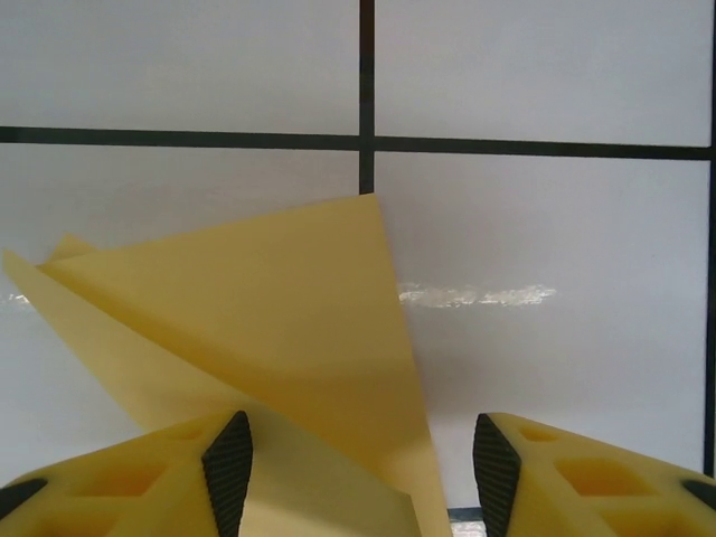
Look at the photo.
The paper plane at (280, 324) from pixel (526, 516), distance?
~2.7 in.
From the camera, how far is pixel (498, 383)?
~4.7 in.
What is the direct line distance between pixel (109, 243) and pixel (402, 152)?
~3.1 in.
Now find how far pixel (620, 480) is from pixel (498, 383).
~2.1 in.
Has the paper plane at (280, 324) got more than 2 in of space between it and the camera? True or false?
True.
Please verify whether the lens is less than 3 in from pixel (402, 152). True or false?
False.
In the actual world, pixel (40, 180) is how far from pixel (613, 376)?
~6.3 in.
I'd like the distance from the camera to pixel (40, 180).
~4.3 in.
